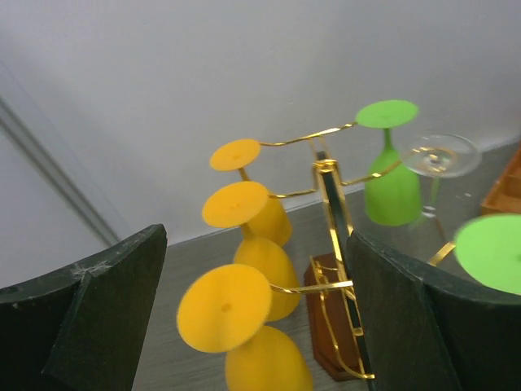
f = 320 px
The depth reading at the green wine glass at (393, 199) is 17.7in.
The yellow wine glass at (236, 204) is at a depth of 14.0in.
